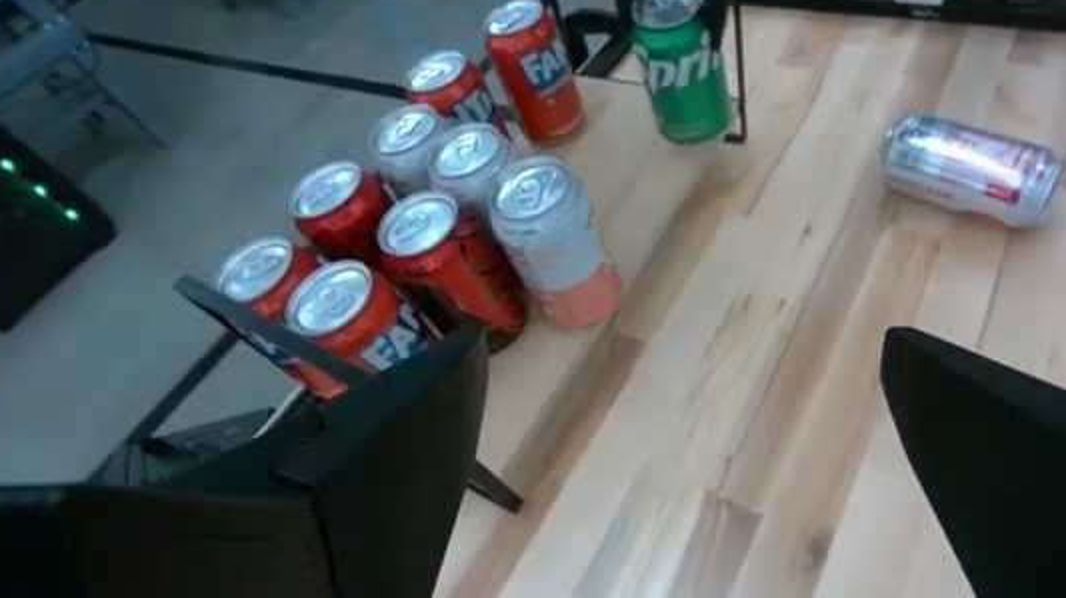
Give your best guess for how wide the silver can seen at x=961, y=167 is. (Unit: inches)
~2.5 inches

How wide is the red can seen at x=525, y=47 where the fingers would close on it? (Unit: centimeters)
~5.8 centimeters

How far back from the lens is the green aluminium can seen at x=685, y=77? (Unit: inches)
~19.0 inches

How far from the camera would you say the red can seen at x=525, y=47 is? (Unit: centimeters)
~54.6 centimeters

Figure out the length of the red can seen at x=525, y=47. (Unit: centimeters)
~13.1 centimeters

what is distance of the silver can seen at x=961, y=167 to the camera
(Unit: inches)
~19.3 inches

